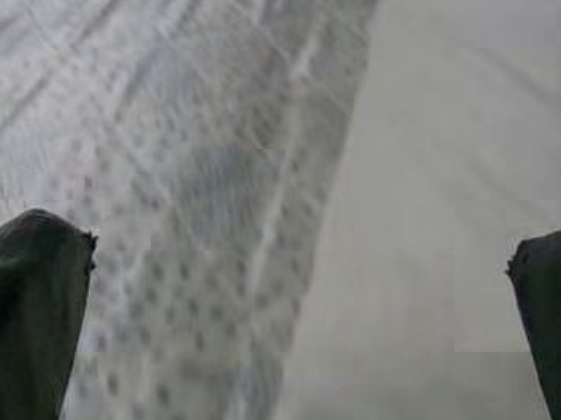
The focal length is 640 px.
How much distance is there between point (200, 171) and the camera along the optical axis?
47.6 cm

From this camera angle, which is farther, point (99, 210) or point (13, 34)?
point (13, 34)

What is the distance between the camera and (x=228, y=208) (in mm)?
454

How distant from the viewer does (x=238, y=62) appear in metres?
0.590

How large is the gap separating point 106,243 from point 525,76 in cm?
26.3

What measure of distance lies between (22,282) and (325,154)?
0.452 meters

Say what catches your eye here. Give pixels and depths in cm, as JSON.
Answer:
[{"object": "pillow", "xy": [538, 162], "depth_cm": 28.6}]

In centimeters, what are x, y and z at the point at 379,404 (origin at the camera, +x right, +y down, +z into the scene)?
(3.8, 7.6, 25.2)

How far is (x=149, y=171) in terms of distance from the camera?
0.466 m

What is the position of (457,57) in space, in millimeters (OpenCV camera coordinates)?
(98, -85, 366)

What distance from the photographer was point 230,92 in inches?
21.81

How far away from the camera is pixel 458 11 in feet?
1.345

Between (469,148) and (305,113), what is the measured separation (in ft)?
0.860

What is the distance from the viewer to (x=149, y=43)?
1.934 feet

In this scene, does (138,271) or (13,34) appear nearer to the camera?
(138,271)

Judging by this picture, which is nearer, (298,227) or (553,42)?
(553,42)

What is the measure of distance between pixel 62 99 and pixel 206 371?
0.272 metres

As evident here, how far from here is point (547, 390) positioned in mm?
96
